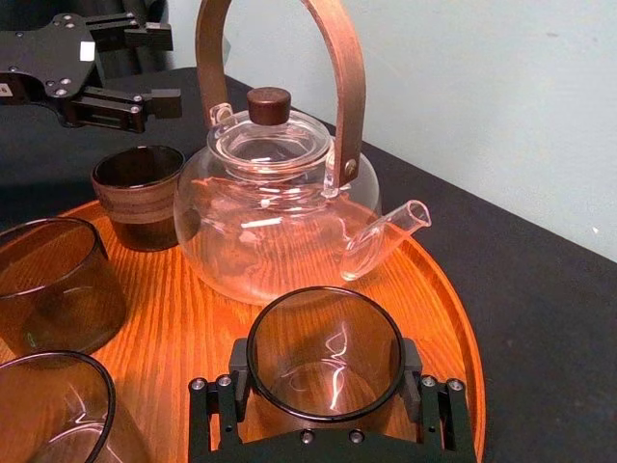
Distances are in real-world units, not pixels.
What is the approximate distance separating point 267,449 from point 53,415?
4.69 inches

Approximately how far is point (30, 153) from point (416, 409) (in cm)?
49.6

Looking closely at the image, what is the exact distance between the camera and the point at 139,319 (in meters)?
0.241

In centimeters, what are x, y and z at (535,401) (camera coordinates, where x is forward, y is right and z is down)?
(20.2, 12.0, 8.8)

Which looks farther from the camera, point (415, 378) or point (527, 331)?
point (527, 331)

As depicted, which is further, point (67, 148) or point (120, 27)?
point (67, 148)

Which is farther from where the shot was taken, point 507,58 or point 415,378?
point 507,58

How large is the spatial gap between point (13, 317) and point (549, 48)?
0.385 m

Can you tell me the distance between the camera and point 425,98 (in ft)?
1.258

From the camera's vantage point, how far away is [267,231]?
0.701 ft

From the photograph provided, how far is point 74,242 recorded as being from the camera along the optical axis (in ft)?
0.781

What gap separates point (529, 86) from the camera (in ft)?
0.994

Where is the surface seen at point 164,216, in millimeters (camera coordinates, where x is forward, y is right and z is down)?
(276, -107, -15)

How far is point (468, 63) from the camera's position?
1.098 feet

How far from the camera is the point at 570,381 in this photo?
211 millimetres

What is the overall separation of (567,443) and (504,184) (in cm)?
23.0

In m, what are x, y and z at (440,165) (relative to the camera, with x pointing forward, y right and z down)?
(0.400, 0.137, -0.076)

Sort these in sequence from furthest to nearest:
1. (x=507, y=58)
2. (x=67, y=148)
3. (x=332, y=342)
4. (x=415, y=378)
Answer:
(x=67, y=148) > (x=507, y=58) > (x=332, y=342) > (x=415, y=378)

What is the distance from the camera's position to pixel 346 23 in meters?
0.171

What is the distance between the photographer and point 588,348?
0.747ft

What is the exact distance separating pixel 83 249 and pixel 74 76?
10.8 centimetres

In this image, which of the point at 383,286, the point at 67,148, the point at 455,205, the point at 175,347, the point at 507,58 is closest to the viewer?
the point at 175,347

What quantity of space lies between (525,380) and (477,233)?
0.450 feet
